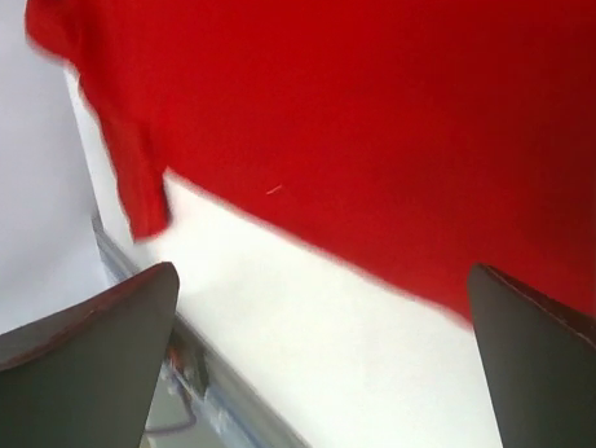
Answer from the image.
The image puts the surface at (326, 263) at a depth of 275 mm.
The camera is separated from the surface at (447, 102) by 172 mm.
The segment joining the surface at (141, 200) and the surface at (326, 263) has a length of 300 mm.
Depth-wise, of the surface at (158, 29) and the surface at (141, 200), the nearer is the surface at (158, 29).
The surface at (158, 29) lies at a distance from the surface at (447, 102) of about 267 mm.
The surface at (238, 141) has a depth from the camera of 314 mm.
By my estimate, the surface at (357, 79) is 207 mm from the camera.
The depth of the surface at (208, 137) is 350 mm.
